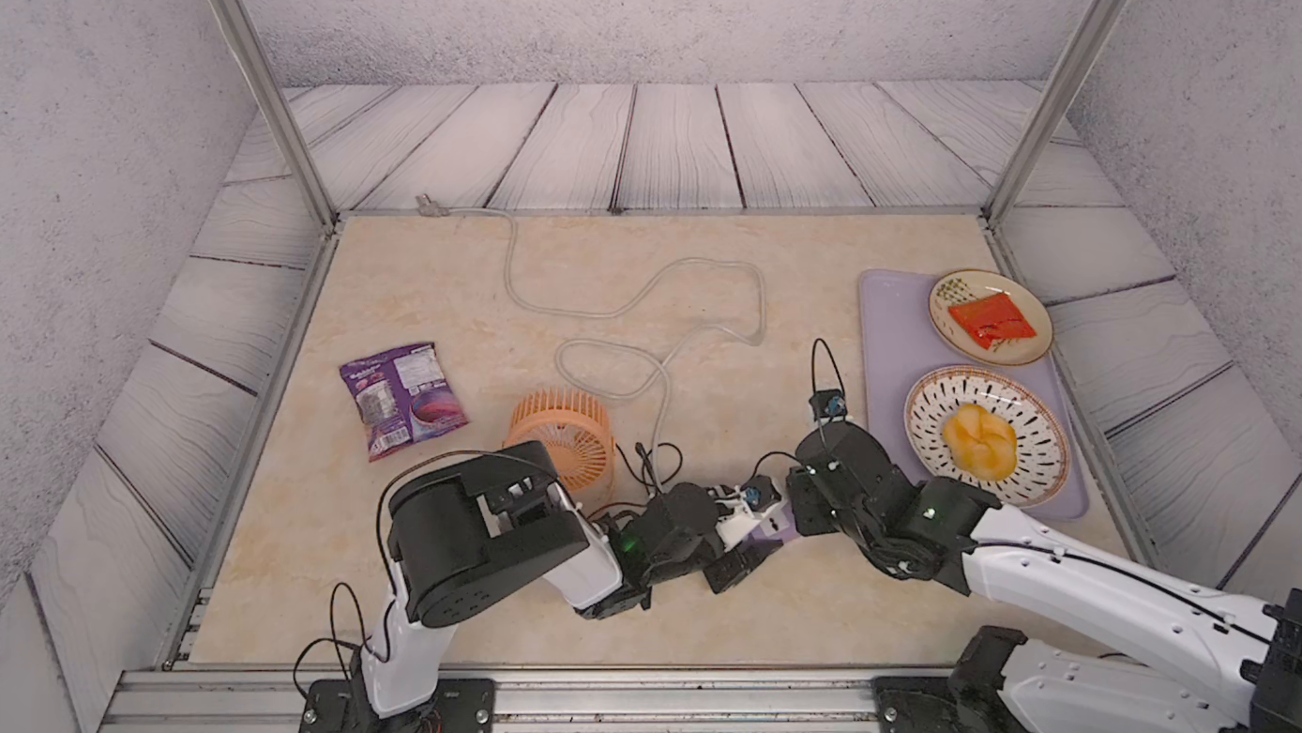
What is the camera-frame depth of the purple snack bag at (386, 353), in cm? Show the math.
Real size ≈ 13.4 cm
Opposite edges: (339, 365), (432, 341)
Size in the image = √((432 − 339)² + (365 − 341)²) = 96 px
Focal length ≈ 710 px
Depth = focal length × real size / size in the image = 710 × 13.4 / 96 = 99.1 cm
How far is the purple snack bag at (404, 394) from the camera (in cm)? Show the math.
Real size ≈ 13.0 cm
Opposite edges: (357, 412), (450, 377)
Size in the image = √((450 − 357)² + (412 − 377)²) = 99 px
Depth = focal length × real size / size in the image = 710 × 13.0 / 99 = 93.2 cm
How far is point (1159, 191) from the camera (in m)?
0.902
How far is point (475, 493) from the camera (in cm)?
52.1
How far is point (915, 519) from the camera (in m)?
0.592
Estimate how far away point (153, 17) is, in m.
0.829
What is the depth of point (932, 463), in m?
0.921
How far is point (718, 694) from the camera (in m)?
0.765
